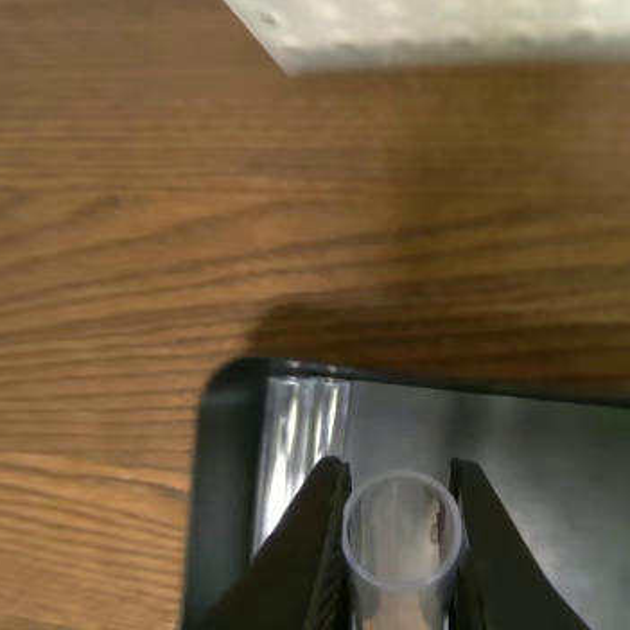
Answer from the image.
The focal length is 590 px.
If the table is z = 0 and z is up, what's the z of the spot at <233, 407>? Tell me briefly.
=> Relative to the table, the height of the spot at <233, 407> is 2.9 cm.
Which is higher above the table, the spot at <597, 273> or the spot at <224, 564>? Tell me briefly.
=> Of the spot at <597, 273> and the spot at <224, 564>, the spot at <224, 564> is higher.
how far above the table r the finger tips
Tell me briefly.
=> The tool tip's height over the table is 13.7 cm.
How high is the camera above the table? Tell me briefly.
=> The lens's height over the table is 23.5 cm.
